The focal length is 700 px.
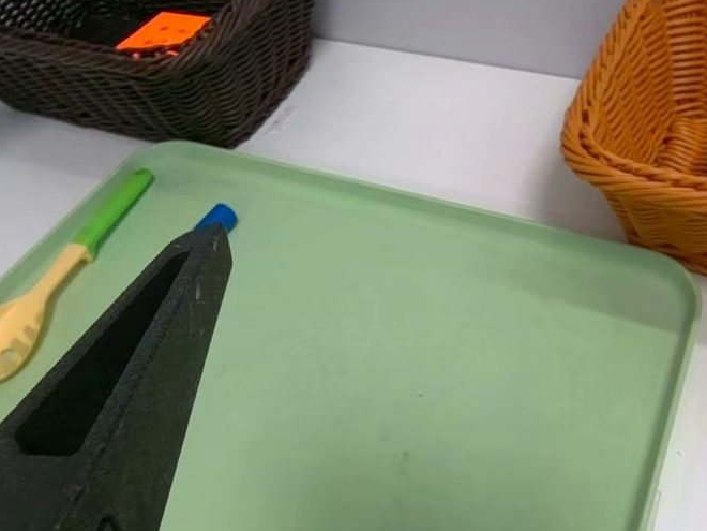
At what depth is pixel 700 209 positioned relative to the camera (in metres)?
0.286

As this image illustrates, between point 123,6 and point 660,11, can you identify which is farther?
point 123,6

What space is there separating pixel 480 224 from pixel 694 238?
123 millimetres

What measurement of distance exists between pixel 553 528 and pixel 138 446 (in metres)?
0.249

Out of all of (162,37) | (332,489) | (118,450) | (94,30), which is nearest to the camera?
(118,450)

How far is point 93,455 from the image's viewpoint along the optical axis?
7.8 cm

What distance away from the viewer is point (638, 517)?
0.280m

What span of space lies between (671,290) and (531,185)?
11.3 centimetres

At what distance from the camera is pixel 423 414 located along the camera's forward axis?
338 mm

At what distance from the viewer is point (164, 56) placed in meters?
0.413

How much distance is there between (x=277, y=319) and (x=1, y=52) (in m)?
0.260

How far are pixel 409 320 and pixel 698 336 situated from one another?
154mm

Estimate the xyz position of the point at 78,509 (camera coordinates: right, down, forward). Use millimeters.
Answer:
(-28, 25, 74)

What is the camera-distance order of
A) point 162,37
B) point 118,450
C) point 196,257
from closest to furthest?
1. point 118,450
2. point 196,257
3. point 162,37

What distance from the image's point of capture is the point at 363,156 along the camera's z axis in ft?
1.580

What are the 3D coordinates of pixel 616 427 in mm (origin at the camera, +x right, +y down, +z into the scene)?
(125, 77, 317)

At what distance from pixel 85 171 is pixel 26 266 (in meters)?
0.103

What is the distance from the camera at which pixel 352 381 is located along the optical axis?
0.357 meters

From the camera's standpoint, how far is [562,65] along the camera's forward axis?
49.9 centimetres

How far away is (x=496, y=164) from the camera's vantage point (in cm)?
45.2

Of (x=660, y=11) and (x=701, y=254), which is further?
(x=660, y=11)

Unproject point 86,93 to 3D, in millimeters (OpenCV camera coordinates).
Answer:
(-179, -116, 497)

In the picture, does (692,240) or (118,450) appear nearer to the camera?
(118,450)
